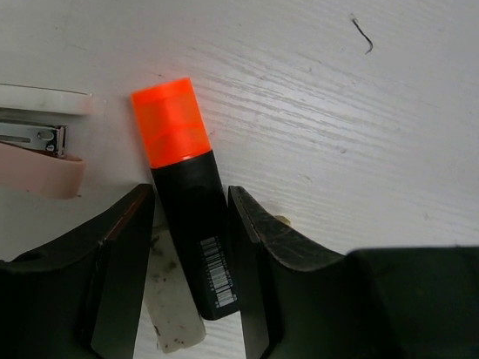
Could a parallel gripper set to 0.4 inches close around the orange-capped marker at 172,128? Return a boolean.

false

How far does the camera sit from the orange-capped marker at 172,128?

about 5.4 inches

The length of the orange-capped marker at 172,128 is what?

about 4.0 inches

